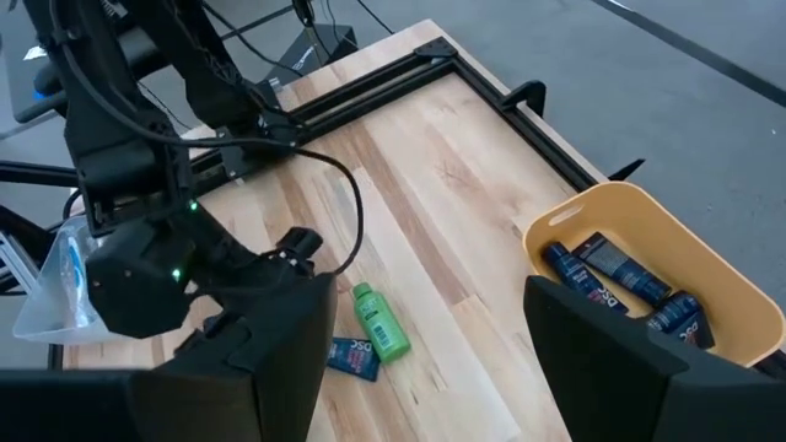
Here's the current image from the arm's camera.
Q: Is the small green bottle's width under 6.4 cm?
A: yes
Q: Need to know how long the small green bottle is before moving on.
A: 10 cm
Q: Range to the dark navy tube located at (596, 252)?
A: 46 cm
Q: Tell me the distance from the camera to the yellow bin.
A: 46 cm
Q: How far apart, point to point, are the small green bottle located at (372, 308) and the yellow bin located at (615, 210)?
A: 30 cm
